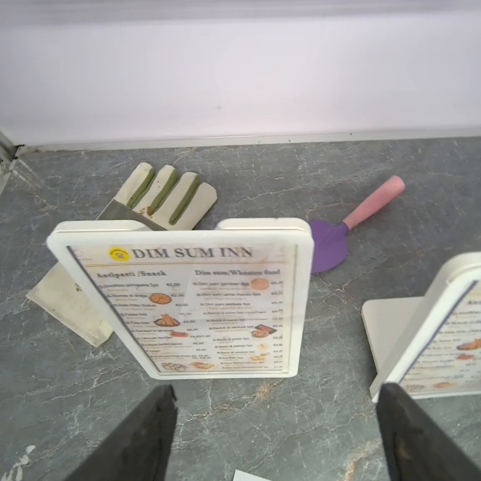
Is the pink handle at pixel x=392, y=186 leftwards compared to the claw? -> nope
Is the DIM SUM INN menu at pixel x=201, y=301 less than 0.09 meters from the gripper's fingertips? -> nope
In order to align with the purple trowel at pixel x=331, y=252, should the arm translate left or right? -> Right!
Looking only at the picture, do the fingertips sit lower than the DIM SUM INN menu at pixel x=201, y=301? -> Yep.
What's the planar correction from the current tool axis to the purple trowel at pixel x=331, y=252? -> To line the gripper up with the purple trowel at pixel x=331, y=252 in its own frame, it should move 8.7 centimeters to the right and 10.2 centimeters down.
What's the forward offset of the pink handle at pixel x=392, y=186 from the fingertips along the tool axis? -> About 33.7 centimeters along the axis.
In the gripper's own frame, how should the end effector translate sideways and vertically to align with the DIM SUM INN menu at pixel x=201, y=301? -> Move the gripper 5.3 centimeters to the left and 4.9 centimeters down.
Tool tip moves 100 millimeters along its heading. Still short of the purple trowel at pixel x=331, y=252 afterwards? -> yep
